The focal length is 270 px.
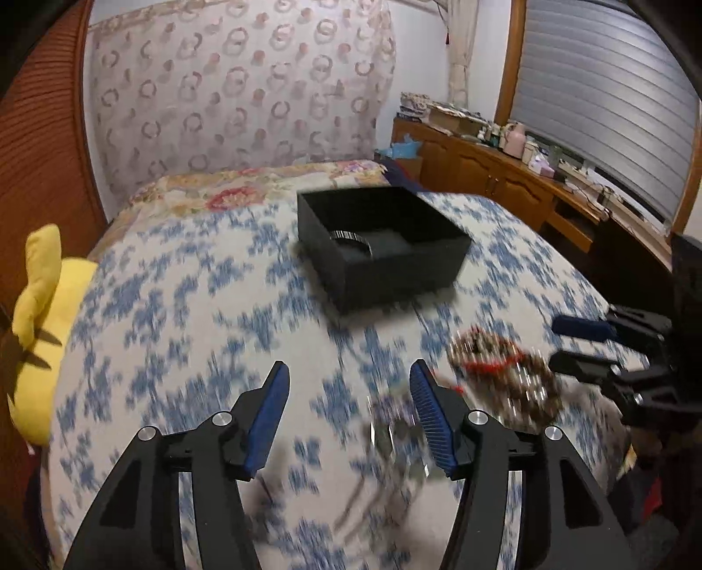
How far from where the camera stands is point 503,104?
4.418 feet

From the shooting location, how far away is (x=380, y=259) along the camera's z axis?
18.8cm

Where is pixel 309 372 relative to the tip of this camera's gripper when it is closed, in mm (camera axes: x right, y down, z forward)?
(-28, 16, 50)

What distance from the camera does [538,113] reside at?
1.172m

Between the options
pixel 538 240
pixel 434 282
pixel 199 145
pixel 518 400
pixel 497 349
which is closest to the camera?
pixel 518 400

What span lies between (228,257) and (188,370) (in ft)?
0.445

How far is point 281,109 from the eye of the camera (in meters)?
1.571

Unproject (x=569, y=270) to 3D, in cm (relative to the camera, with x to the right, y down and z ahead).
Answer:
(35.1, -4.5, 32.7)

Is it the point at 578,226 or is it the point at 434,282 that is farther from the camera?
the point at 578,226

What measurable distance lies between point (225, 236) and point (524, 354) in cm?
33.1

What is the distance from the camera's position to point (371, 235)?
311 mm

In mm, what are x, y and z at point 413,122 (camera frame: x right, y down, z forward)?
(496, -1400, 1777)

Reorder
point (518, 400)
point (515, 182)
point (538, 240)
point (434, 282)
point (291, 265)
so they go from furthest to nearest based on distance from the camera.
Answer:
point (515, 182)
point (538, 240)
point (291, 265)
point (434, 282)
point (518, 400)

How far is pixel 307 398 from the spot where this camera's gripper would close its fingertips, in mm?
54

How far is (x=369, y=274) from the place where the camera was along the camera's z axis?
195 millimetres

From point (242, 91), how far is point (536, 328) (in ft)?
6.814

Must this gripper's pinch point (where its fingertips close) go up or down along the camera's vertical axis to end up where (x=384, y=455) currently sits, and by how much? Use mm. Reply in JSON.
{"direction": "down", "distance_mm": 60}

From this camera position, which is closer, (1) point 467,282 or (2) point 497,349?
(2) point 497,349

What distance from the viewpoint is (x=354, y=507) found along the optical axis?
0.386 ft

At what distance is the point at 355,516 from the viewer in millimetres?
114

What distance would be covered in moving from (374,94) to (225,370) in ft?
7.450

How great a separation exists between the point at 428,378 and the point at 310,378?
0.097 metres

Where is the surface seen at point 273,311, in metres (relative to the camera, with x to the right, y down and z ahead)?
(-0.063, 0.011, 0.216)

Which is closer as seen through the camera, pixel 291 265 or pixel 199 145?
pixel 291 265

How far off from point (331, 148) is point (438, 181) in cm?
89.5

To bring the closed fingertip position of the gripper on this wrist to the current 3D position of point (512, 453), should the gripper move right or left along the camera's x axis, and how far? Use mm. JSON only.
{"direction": "right", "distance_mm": 49}

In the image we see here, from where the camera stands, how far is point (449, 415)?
0.080 m
